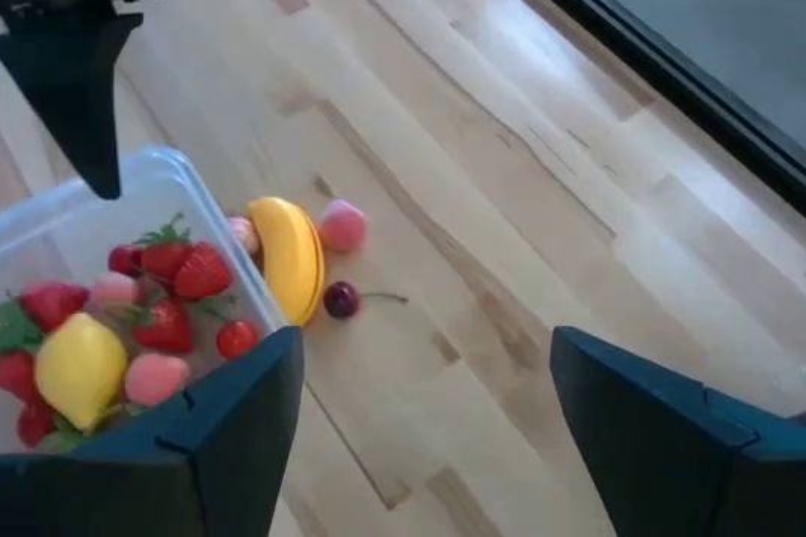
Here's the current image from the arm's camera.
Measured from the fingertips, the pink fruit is twenty-two centimetres away.
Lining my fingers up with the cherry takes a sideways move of four centimetres left.
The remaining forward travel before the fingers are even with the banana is nineteen centimetres.
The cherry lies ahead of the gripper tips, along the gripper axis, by eighteen centimetres.
